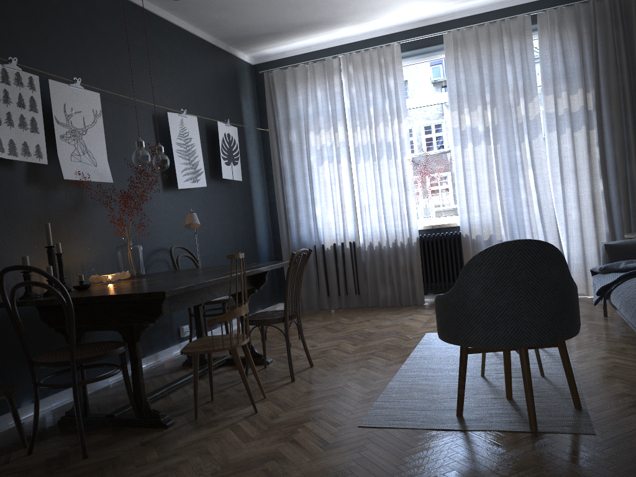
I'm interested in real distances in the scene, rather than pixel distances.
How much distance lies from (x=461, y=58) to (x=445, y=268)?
2.16 meters

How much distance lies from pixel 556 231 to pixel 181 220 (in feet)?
11.7

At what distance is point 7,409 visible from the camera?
315 cm

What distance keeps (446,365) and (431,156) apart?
325 centimetres

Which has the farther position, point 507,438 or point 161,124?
point 161,124

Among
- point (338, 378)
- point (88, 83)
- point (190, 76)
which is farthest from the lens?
point (190, 76)

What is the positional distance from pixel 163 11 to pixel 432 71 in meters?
2.89

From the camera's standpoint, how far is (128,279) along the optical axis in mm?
3760

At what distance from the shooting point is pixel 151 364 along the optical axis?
4.31 m

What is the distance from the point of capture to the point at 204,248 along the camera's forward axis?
17.1 ft

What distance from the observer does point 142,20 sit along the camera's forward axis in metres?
4.64

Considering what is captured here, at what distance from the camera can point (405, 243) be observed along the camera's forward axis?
586 centimetres

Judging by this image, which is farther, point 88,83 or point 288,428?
point 88,83

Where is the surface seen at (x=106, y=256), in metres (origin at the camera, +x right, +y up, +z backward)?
(-1.54, -0.06, -4.00)

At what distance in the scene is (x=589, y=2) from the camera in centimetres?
514

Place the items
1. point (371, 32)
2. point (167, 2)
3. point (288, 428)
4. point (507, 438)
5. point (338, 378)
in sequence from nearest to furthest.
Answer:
point (507, 438), point (288, 428), point (338, 378), point (167, 2), point (371, 32)

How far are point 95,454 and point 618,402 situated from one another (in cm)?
244

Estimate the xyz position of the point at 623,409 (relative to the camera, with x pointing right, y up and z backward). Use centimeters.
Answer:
(135, -72, -244)

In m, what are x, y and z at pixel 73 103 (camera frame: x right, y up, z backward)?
(-1.64, 0.97, -3.70)

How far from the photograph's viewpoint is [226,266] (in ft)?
13.4

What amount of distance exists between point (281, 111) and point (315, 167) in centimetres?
76

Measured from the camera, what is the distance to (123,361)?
9.37 feet

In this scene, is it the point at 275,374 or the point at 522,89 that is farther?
the point at 522,89
